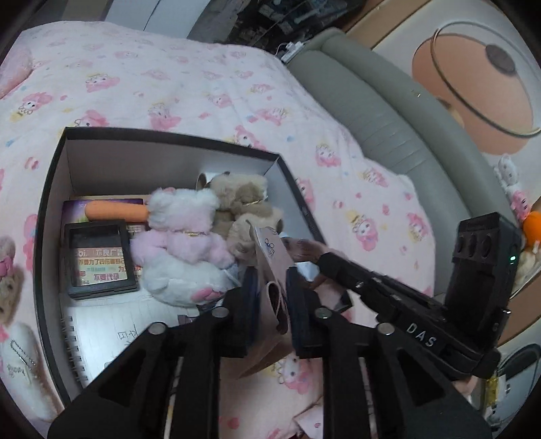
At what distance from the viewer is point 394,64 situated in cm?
75.1

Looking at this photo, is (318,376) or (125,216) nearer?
(125,216)

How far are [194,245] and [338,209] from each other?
0.348 metres

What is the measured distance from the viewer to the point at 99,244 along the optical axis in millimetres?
155

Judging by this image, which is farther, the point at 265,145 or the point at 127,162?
the point at 265,145

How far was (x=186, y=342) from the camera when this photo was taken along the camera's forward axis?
6.1cm

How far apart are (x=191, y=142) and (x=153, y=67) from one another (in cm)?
45.0

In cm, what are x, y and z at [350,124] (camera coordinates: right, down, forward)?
(35.2, -41.6, 78.6)

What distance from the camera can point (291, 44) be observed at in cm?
95.8

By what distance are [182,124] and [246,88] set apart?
36.1cm

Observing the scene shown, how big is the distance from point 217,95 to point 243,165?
1.145 feet

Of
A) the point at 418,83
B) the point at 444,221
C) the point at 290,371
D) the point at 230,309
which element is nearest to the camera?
the point at 230,309

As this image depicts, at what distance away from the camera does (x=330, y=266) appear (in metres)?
0.149

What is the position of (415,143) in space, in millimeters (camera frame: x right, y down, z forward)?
(594, -314, 649)

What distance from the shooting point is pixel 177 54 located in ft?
1.752

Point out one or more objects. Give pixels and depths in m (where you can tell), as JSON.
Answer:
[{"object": "pink cartoon-print bedspread", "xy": [202, 84], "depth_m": 0.495}, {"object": "box", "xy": [54, 188]}]

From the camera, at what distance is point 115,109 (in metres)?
0.265

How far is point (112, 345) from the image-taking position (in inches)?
4.21
